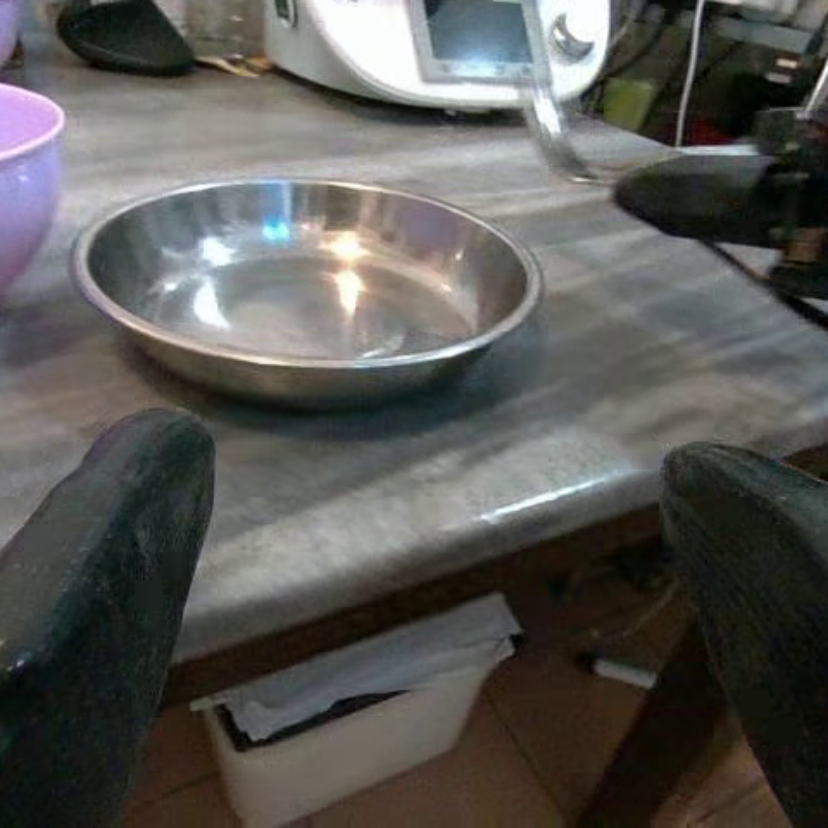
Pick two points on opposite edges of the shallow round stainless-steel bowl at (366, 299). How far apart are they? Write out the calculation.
True size ≈ 14.4 cm
Edges: (73, 270), (526, 315)
Size in pixels = sqrt((526 - 73)^2 + (315 - 270)^2) = 455 px
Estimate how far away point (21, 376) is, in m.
0.22
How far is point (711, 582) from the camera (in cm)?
8.7
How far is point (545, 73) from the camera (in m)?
0.57
